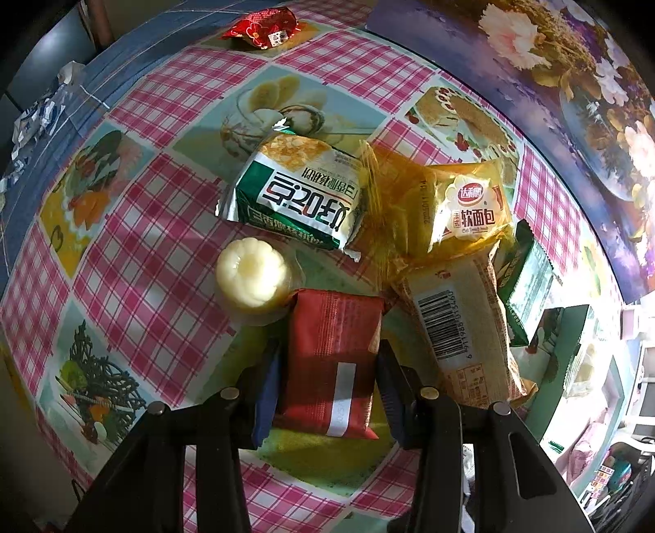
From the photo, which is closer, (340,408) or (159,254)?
(340,408)

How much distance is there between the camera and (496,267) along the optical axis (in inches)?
5.89

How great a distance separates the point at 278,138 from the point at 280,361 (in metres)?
0.11

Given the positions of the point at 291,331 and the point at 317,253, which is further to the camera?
the point at 317,253

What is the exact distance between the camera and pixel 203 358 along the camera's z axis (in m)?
0.12

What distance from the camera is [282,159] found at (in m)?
0.11

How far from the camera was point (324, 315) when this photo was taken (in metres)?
0.11

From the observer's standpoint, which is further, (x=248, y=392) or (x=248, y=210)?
(x=248, y=210)

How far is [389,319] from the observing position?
0.14 m

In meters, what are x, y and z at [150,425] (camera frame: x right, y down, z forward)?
(-0.055, 0.045, 0.054)

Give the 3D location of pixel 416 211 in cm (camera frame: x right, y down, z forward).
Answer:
(4.4, -3.4, 11.3)

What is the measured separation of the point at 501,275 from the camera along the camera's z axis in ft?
0.46

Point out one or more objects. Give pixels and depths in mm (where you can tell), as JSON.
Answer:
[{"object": "pale jelly cup", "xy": [254, 279], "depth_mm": 97}, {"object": "yellow bread packet", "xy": [458, 209], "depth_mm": 110}, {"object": "beige barcode packet", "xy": [455, 328], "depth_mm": 110}, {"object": "green-and-white packet", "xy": [303, 197], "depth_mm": 113}, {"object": "red snack packet", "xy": [334, 361], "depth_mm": 105}, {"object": "small red candy", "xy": [262, 29]}]

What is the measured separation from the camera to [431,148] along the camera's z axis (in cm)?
15.8

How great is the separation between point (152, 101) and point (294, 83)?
0.432 ft

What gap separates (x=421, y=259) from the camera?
0.380ft

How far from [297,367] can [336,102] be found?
18.2cm

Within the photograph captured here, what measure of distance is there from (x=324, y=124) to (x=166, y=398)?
20.4cm
